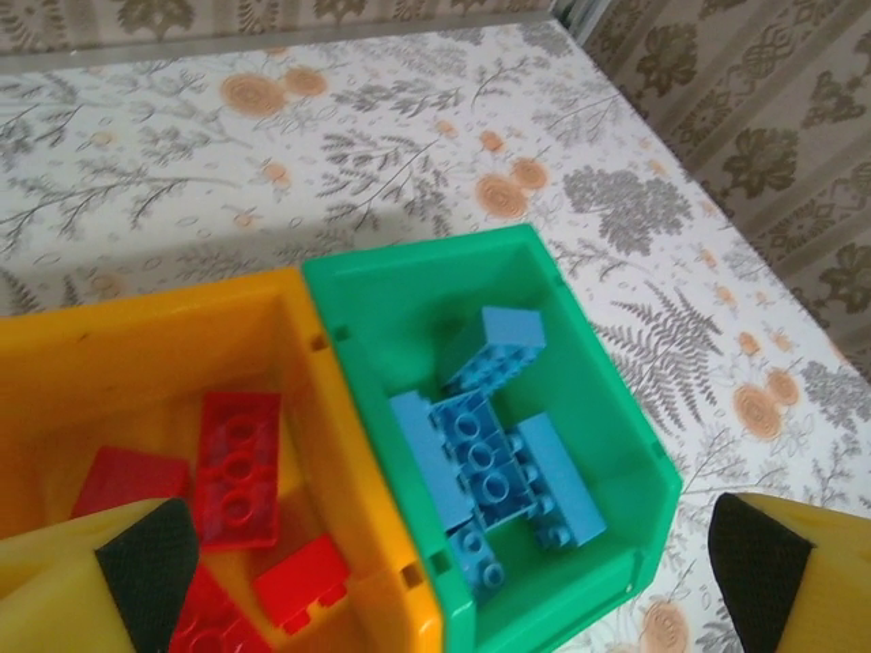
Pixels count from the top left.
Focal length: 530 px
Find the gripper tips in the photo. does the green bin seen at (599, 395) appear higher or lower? higher
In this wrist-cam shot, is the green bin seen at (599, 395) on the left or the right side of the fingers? right
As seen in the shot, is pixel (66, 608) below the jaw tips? yes
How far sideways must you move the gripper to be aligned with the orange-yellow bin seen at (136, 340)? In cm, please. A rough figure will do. 11 cm left
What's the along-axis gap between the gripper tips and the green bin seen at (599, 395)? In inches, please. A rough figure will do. 5 in
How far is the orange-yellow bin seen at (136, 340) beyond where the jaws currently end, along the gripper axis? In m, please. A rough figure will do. 0.10 m
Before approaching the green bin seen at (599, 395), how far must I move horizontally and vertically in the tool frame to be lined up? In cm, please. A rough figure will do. 7 cm right; 6 cm down
